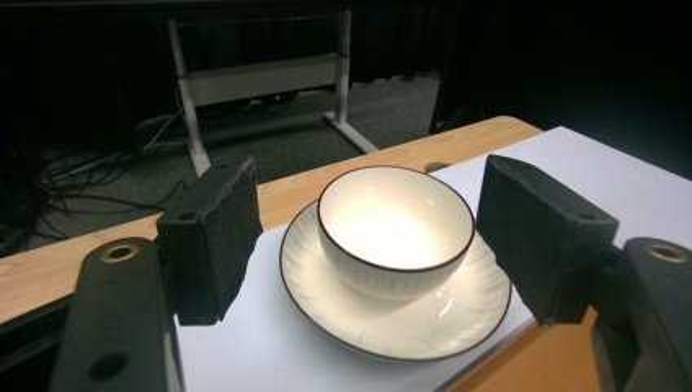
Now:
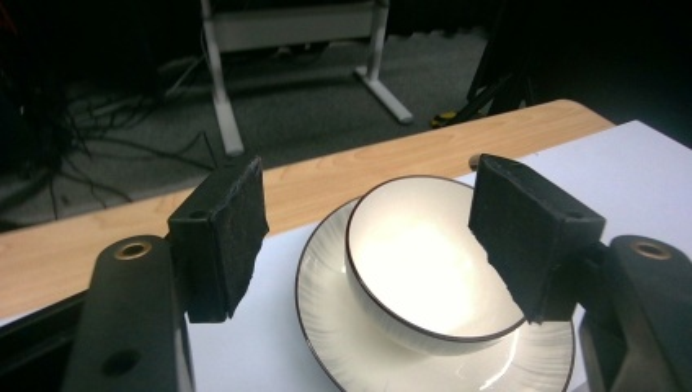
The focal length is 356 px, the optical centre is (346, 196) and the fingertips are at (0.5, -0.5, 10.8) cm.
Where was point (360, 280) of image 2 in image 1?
[340, 247]
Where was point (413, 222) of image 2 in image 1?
[377, 207]
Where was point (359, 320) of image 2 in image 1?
[337, 288]
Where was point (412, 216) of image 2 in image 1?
[375, 198]
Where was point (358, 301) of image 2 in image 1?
[338, 268]
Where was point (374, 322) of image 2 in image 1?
[353, 281]
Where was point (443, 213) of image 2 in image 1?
[400, 194]
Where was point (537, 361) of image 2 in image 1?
[478, 300]
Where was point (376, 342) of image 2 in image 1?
[354, 304]
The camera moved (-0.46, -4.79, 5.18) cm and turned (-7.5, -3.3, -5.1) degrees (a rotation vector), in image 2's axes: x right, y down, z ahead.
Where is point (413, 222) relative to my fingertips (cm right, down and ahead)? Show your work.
In image 1: (377, 207)
Lens distortion: small
Corrected for the turn = (377, 207) rotated by (7.5, 3.3, 5.1) degrees = (399, 164)
Parallax in y = 164 - 222 = -58 px
Pixels from centre = 164 - 196 = -32 px
Depth = (focal length * move down - pixels from centre * move ahead) / parallax = (356 * (-4.79) - (-32) * 5.18) / (-58) = (-1705.24 - (-165.76)) / (-58) = -1539.48 / (-58) = 26.5 cm
Right of the camera = (x - centre x) * depth / focal length = (413 - 346) * 26.5 / 356 = 5.0 cm
Down from the camera = (y - centre y) * depth / focal length = (222 - 196) * 26.5 / 356 = 1.9 cm
Offset = (right, down, depth) - fingertips = (5.0, 1.9, 26.5) - (0.5, -0.5, 10.8) = (4.5, 2.4, 15.7) cm
Between the fingers? no
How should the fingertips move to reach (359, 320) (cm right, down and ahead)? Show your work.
In image 1: (337, 288)
Lens distortion: small
Corrected for the turn = (337, 288) rotated by (7.5, 3.3, 5.1) degrees = (352, 239)
Parallax in y = 239 - 320 = -81 px
Pixels from centre = 239 - 196 = 43 px
Depth = (focal length * move down - pixels from centre * move ahead) / parallax = (356 * (-4.79) - 43 * 5.18) / (-81) = (-1705.24 - 222.74) / (-81) = -1927.98 / (-81) = 23.8 cm
Right of the camera = (x - centre x) * depth / focal length = (359 - 346) * 23.8 / 356 = 0.9 cm
Down from the camera = (y - centre y) * depth / focal length = (320 - 196) * 23.8 / 356 = 8.3 cm
Offset = (right, down, depth) - fingertips = (0.9, 8.3, 23.8) - (0.5, -0.5, 10.8) = (0.4, 8.8, 13.0) cm
Between the fingers? no
